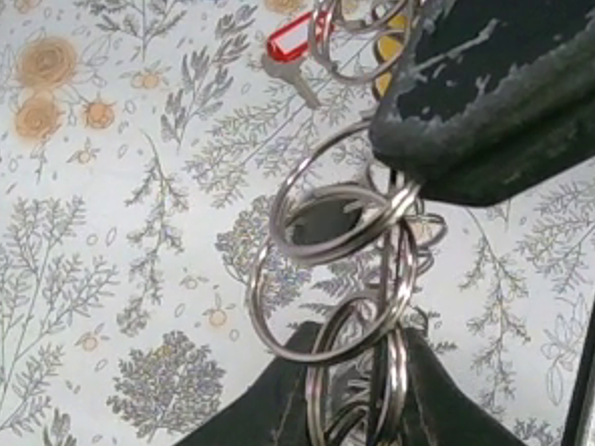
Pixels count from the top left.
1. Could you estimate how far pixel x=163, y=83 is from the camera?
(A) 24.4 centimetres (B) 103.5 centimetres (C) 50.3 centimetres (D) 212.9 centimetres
(C)
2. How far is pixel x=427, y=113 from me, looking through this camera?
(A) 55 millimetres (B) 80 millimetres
(B)
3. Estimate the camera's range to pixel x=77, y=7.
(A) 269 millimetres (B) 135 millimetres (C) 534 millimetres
(C)
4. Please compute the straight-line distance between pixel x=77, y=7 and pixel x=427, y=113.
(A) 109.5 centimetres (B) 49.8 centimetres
(B)
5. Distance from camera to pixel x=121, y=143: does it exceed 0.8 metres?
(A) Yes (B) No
(B)
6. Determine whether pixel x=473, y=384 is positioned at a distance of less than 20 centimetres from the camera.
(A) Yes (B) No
(B)
